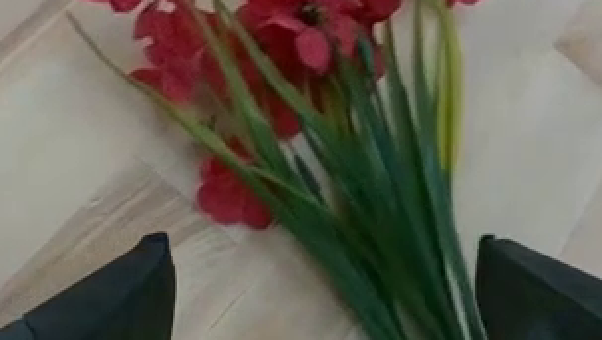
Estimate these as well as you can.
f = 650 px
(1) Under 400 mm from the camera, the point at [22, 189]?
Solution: yes
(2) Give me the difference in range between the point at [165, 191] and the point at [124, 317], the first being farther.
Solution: Approximately 122 mm.
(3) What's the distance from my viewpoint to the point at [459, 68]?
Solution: It's 218 mm away.
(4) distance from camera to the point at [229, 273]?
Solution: I'd say 196 mm.
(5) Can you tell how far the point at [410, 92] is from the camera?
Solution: Around 224 mm.
